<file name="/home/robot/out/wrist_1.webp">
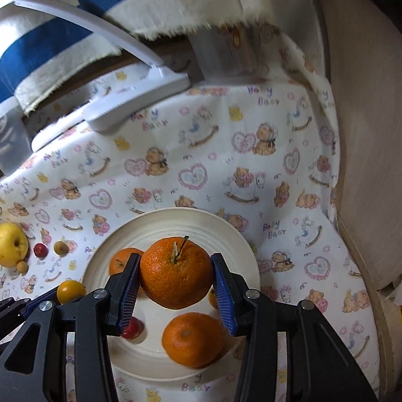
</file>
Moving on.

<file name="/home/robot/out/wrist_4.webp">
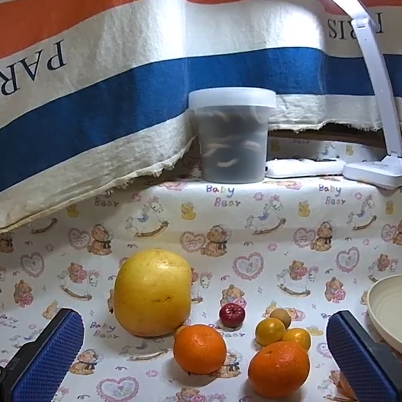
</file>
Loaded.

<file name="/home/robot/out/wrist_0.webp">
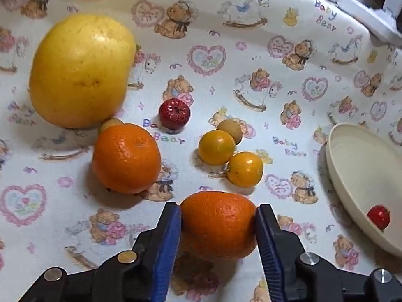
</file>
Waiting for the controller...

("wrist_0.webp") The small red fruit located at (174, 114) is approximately 3 centimetres in width.
